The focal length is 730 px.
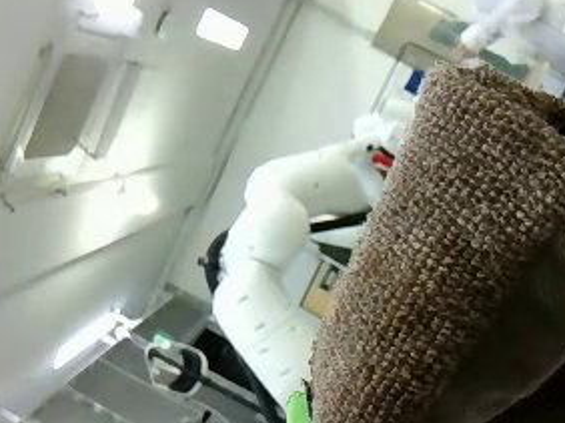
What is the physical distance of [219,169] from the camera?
227.23 inches

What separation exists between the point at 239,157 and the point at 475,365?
5705mm

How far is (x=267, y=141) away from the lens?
573.3cm

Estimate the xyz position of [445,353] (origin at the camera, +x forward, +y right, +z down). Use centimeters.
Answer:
(9.9, 2.2, 2.0)

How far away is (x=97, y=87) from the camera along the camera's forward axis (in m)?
3.34

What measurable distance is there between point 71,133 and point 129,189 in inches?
40.84

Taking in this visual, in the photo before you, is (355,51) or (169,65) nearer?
(169,65)

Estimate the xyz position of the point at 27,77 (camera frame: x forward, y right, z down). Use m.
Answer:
(2.762, -1.015, -0.530)

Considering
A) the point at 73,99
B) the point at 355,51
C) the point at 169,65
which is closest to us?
the point at 73,99

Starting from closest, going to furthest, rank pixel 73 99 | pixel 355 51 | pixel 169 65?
pixel 73 99 → pixel 169 65 → pixel 355 51

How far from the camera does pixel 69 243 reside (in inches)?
152.01

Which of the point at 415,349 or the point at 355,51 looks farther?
the point at 355,51

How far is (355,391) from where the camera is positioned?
0.341 ft

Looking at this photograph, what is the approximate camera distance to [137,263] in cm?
516.8

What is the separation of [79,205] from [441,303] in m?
3.86

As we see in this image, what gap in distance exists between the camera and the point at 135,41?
137.16 inches

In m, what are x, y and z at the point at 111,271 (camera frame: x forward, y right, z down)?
(4.703, -1.121, 0.391)

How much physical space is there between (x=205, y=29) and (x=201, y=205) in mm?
1896

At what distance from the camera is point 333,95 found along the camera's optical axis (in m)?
5.64

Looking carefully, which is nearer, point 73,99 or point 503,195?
point 503,195

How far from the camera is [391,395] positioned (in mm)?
101

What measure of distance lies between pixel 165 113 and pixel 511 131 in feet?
14.15

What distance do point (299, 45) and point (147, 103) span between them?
202.6cm
